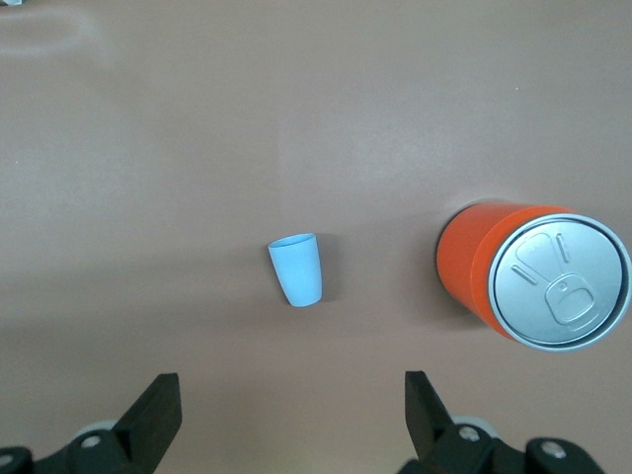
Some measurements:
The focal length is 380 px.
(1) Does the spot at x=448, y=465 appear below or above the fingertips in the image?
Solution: below
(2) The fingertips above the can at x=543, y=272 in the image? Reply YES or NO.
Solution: NO
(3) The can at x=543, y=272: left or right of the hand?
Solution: right
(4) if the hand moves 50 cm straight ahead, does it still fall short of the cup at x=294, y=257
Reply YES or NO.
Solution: NO
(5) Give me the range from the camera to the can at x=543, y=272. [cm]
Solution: 43.5 cm
